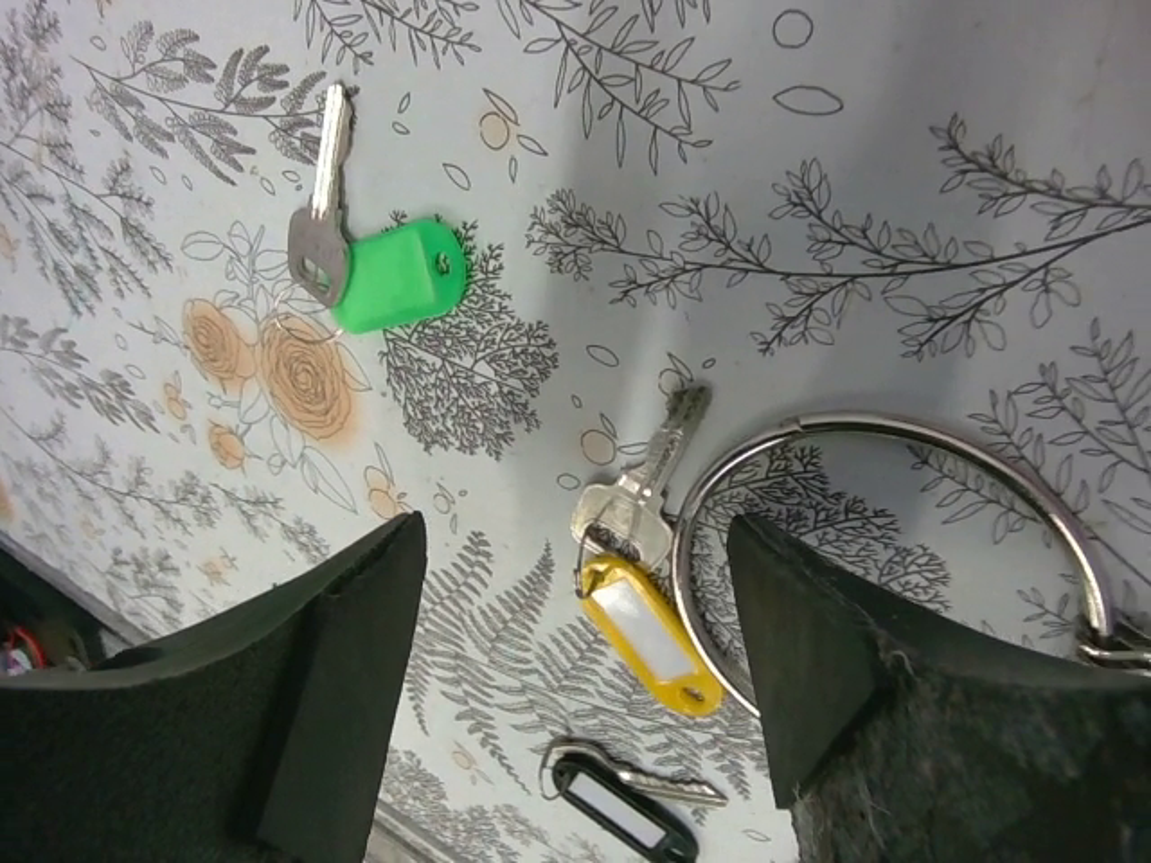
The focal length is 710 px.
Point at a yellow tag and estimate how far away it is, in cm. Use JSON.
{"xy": [641, 624], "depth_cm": 17.4}
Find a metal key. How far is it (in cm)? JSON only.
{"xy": [617, 516], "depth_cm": 16.8}
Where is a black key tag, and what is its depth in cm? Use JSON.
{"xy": [588, 786], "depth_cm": 20.8}
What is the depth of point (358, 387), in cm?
19.7
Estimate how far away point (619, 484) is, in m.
0.165
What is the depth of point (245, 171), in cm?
18.7
